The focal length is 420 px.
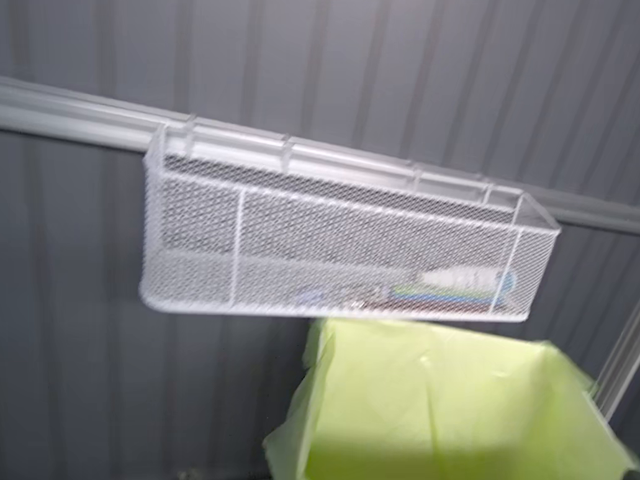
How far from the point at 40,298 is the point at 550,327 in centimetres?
68.5

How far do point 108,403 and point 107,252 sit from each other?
0.619 feet

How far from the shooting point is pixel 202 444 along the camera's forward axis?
601 millimetres

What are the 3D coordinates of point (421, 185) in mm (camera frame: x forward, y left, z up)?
(471, -118, 58)

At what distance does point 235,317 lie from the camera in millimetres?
530

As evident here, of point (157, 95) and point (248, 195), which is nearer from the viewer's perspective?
point (248, 195)

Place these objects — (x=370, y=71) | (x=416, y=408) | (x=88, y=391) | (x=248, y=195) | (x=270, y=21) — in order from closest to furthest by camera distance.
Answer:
1. (x=248, y=195)
2. (x=270, y=21)
3. (x=370, y=71)
4. (x=416, y=408)
5. (x=88, y=391)

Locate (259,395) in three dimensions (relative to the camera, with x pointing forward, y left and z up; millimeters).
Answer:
(584, 75, -196)

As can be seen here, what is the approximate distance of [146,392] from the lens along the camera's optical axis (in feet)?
1.807

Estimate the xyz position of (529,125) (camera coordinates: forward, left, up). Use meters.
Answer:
(0.483, -0.260, 0.133)

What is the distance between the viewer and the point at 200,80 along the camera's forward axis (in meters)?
0.417

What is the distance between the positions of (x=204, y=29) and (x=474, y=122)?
289mm

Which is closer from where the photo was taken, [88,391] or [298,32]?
[298,32]

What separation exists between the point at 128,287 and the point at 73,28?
230 mm

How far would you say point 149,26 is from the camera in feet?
1.302

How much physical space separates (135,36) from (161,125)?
0.071 m

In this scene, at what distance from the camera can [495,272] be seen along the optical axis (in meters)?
0.461

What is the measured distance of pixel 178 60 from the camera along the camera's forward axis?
1.344 feet

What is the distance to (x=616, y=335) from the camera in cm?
68.7

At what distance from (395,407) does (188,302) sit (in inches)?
10.81

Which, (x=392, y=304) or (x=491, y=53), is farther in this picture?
(x=491, y=53)

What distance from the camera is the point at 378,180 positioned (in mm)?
461

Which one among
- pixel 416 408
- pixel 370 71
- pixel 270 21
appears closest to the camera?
pixel 270 21
